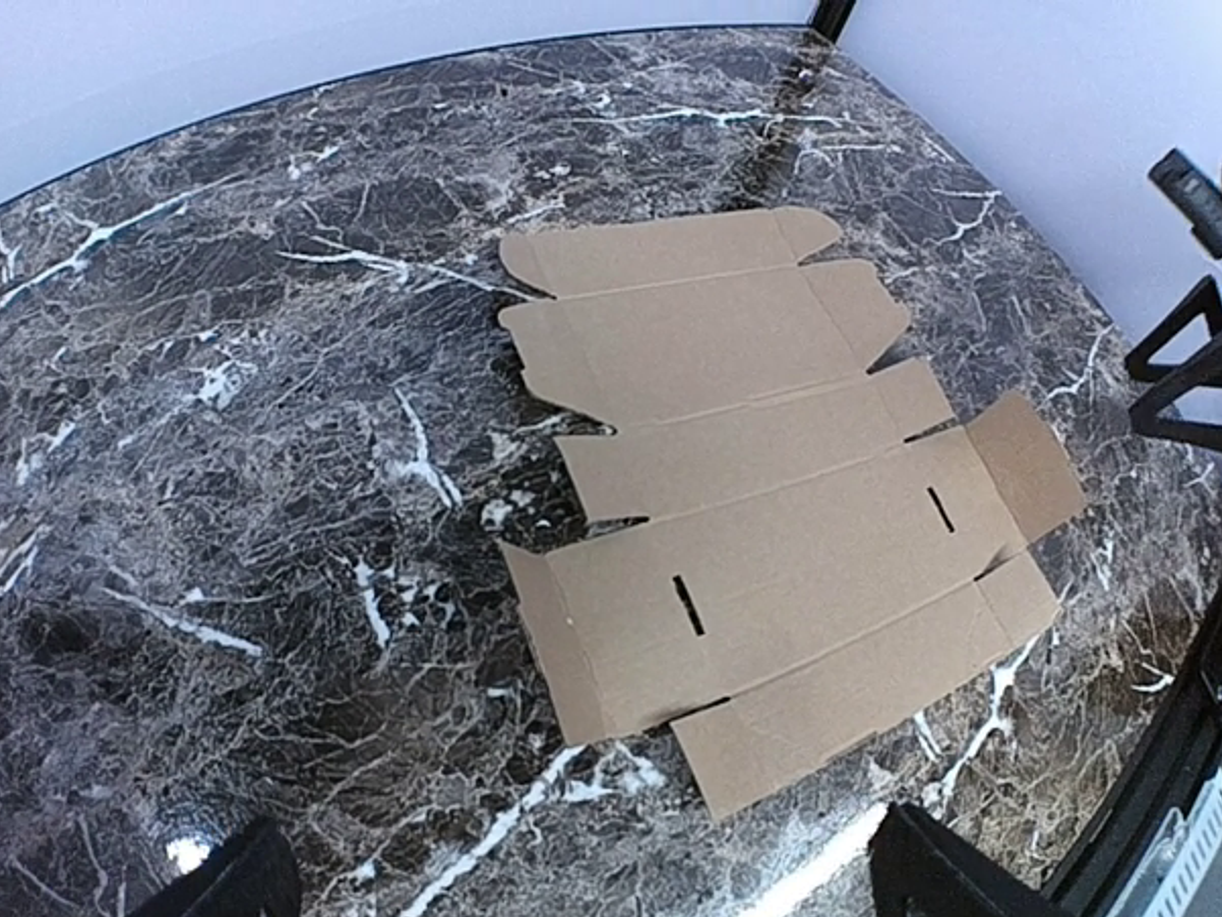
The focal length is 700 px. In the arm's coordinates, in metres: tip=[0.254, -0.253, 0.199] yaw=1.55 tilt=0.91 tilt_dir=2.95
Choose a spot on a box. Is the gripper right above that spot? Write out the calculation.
Box: pixel (826, 568)
Spot straight below the gripper: (489, 838)
Gap right in the picture ≈ 0.166 m
Gap up in the picture ≈ 0.124 m
Picture right, in the arm's axes = (cos(yaw), sin(yaw)) = (cos(1.55), sin(1.55)) = (0.021, 1.000)
Picture up, in the arm's axes = (-sin(yaw), cos(yaw)) = (-1.000, 0.021)
Move = gap right · picture right + gap up · picture up = 0.166 · (0.021, 1.000) + 0.124 · (-1.000, 0.021) = (-0.121, 0.169) m
Target = tip + move = (0.254, -0.253) + (-0.121, 0.169) = (0.133, -0.084) m
Distance to move = √((-0.121)² + 0.169²) = 0.208 m
Lined up (within 0.02 m)? 0.208 ≥ 0.02, so no
